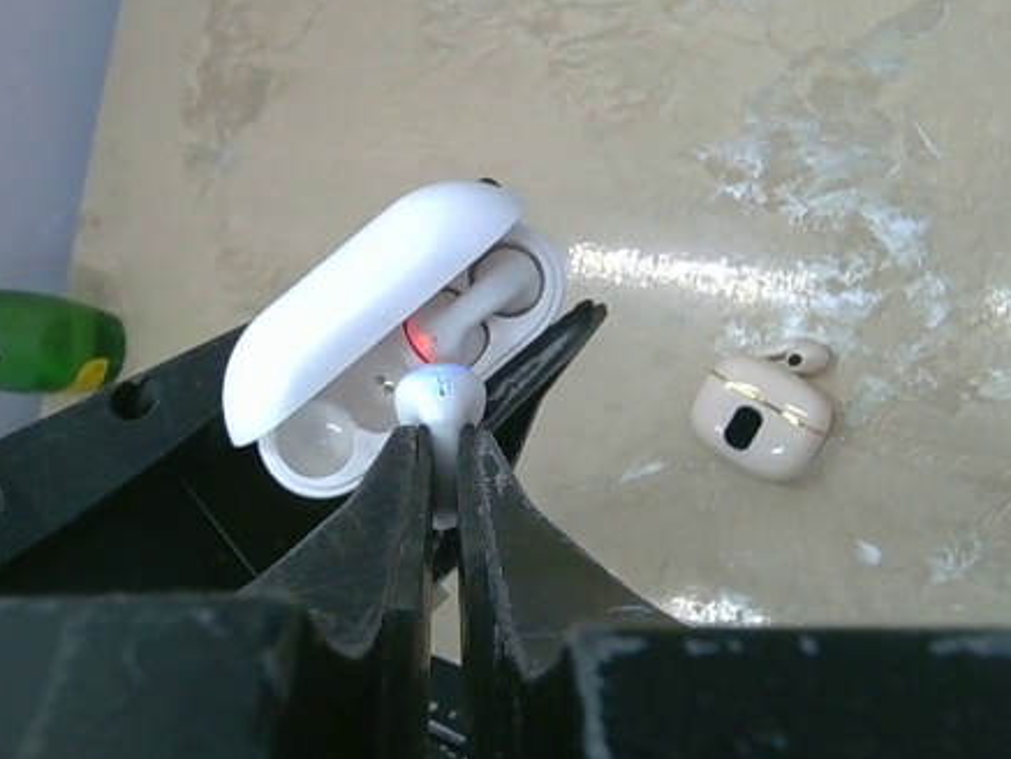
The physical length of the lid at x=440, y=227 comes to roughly 6.0cm.
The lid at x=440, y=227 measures 1.7cm across.
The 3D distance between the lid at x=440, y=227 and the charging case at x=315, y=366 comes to 3.1cm.
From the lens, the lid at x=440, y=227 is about 15.4cm away.
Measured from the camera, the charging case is 15.3cm away.
